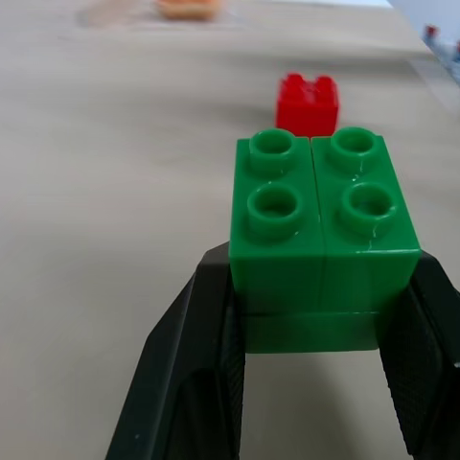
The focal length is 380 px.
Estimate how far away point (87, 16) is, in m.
0.406
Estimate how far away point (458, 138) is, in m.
0.241
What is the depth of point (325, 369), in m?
0.096
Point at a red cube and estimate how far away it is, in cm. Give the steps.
Location: (307, 104)
Edges: (277, 103), (338, 107)
Size in pixels = sqrt((338 - 277)**2 + (107 - 103)**2) = 61 px
True size ~ 3.0 cm
Depth = focal length * true size / size in pixels = 380 * 3.0 / 61 = 18.7 cm
